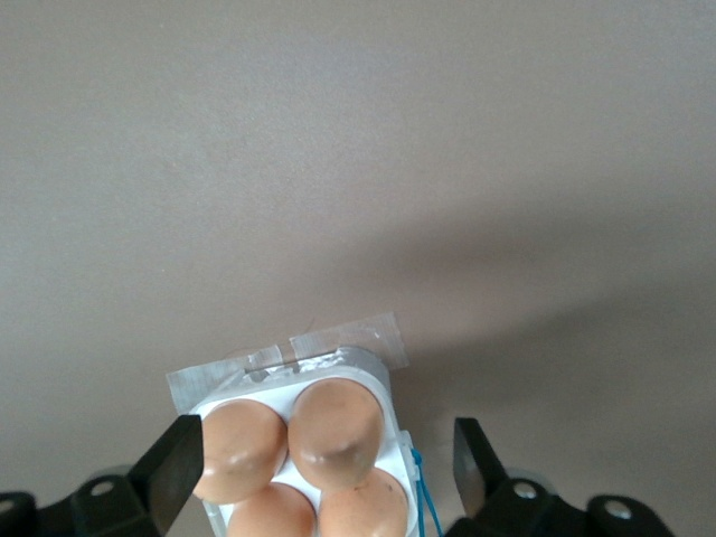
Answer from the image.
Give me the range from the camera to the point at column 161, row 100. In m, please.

Approximately 0.215 meters

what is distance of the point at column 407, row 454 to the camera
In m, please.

Approximately 0.199 meters

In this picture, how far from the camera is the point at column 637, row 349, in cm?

Approximately 21.5 centimeters

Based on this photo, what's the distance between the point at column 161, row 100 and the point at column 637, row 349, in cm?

Approximately 26.9 centimeters

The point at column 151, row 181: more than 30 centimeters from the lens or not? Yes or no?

No

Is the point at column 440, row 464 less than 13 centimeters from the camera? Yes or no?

No

